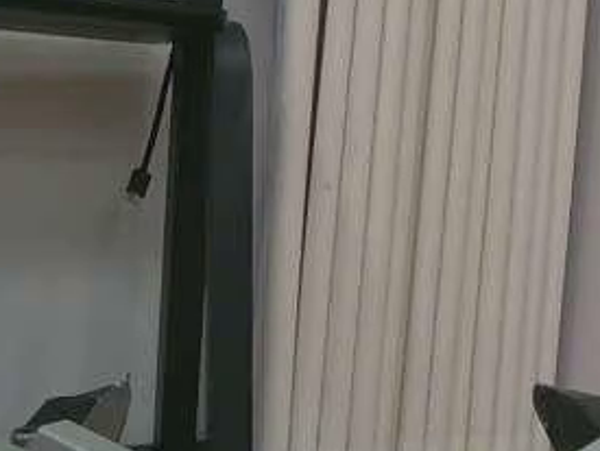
I'm trying to tell which is farther from the camera, the black stand @ (230,264) or point (186,336).
Point (186,336)

Where along the depth axis is point (110,227), counting from the camera?
Around 987 millimetres

What's the z-distance of point (228,397) from the camera?
Around 760 millimetres

What's the as-the-crow-flies distance from the black stand @ (230,264) to point (186,336)?
Around 195 millimetres

How far from the camera would you say point (424,153) is?
Around 949 millimetres

